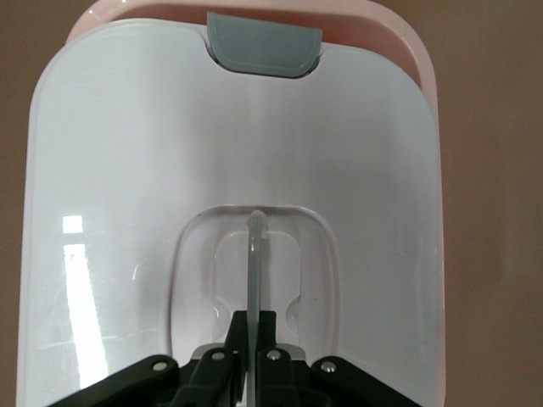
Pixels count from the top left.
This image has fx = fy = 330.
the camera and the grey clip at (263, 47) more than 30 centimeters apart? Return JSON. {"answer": false}
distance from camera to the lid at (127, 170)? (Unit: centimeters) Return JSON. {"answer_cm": 18.3}
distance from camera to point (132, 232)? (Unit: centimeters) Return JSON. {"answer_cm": 18.3}
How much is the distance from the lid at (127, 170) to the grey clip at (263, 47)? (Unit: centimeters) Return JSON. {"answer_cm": 10.6}
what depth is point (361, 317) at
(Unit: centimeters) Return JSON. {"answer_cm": 20.3}
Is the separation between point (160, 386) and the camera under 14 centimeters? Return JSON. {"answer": true}
